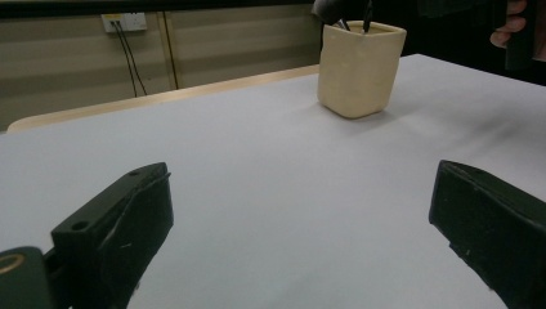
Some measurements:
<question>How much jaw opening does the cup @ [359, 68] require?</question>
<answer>3.8 inches</answer>
